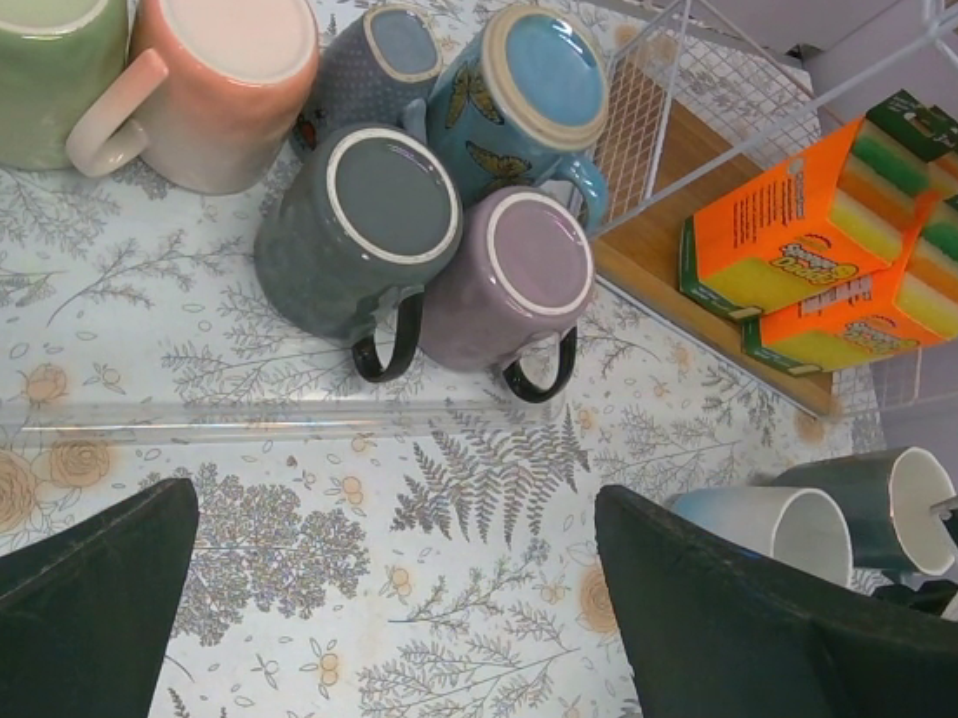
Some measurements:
If the picture were mirrored vertically, on which side of the purple mug located at (512,289) would the pink mug located at (211,93) show up, right or left?

left

If an object at the centre and the pink mug located at (211,93) were listed from right to left, would the pink mug located at (211,93) be listed before or after the centre object?

after

After applying np.flipud to the image, which would appear lower, the dark grey-green mug located at (365,226) or the green mug located at (9,66)?

the green mug

To wedge a folded napkin into the gap between the dark grey-green mug located at (365,226) and the blue butterfly mug located at (515,115), which side of the blue butterfly mug located at (515,115) should it go against, from the camera's view: right or left?

left

A lid slides in horizontally and hides the dark grey-green mug located at (365,226) only after hiding the purple mug located at (512,289). From which side of the image does it enter: left or right?

right

With the camera looking straight north, which compass direction, east or west, leads from the green mug located at (9,66) toward the blue butterfly mug located at (515,115)?

east

